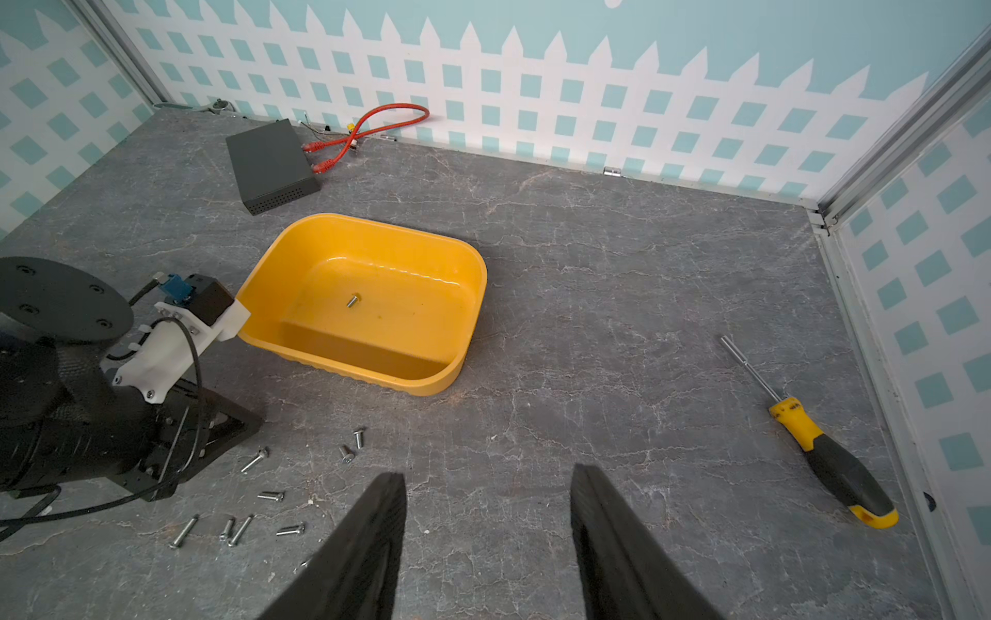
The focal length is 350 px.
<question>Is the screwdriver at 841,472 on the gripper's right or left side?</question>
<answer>right</answer>
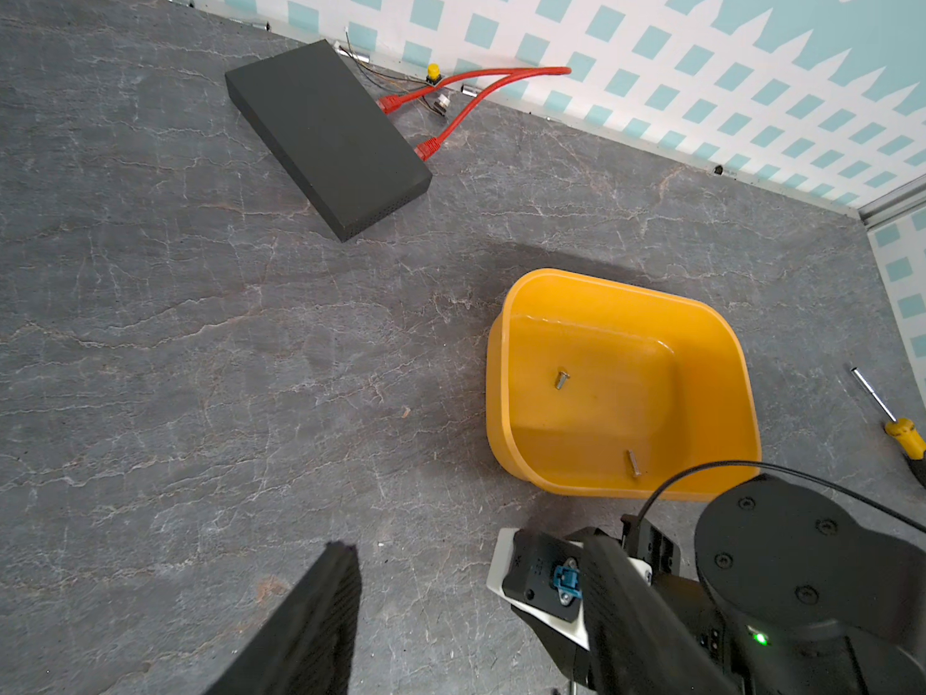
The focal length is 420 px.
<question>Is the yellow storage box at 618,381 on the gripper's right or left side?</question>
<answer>right</answer>
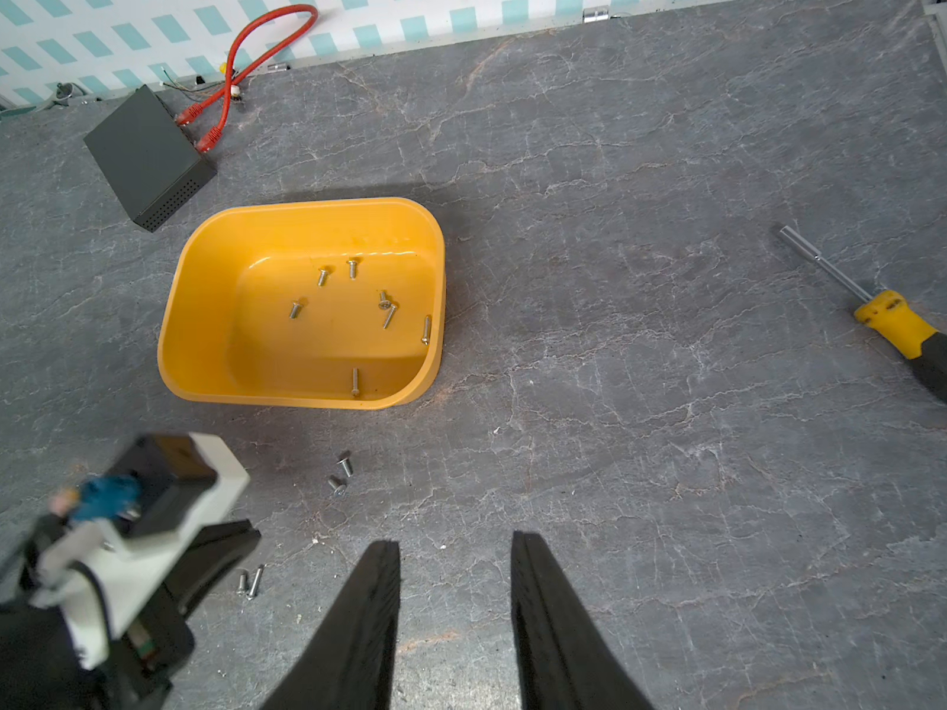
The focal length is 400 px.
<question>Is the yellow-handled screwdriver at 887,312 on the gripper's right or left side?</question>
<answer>right</answer>
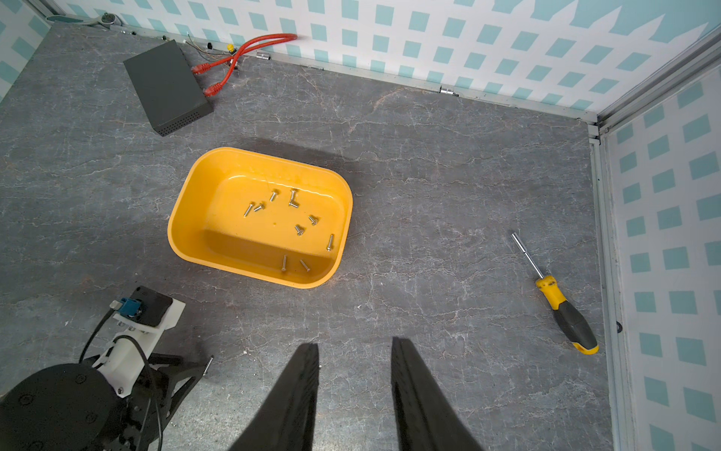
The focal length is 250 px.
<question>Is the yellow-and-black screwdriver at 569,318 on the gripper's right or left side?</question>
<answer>right</answer>
